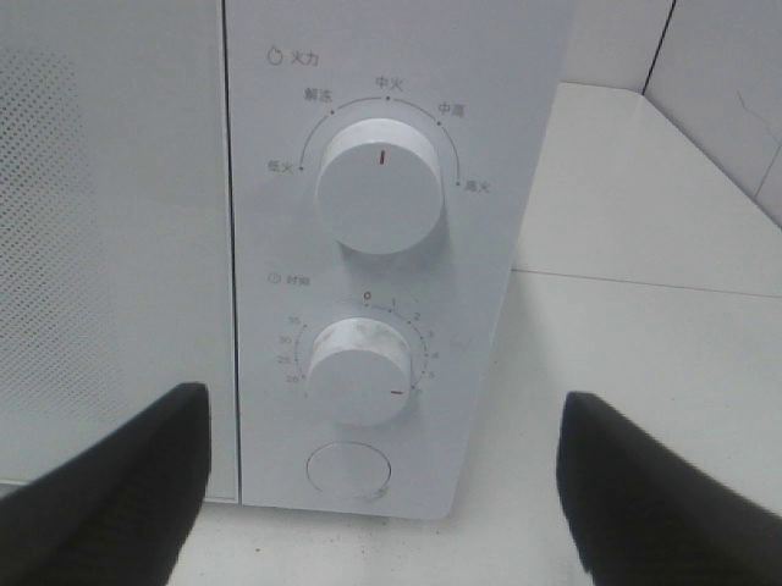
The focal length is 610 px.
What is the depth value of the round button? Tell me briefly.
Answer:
Estimated at 254 millimeters.
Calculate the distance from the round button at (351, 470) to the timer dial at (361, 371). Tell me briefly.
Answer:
Around 71 millimeters, point to point.
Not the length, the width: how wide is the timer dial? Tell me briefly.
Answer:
The timer dial: about 35 millimeters.
